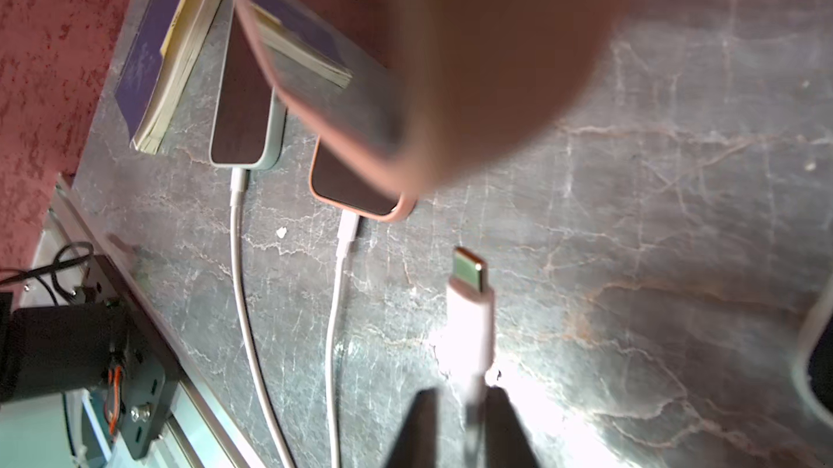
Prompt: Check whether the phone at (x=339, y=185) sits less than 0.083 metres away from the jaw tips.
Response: no

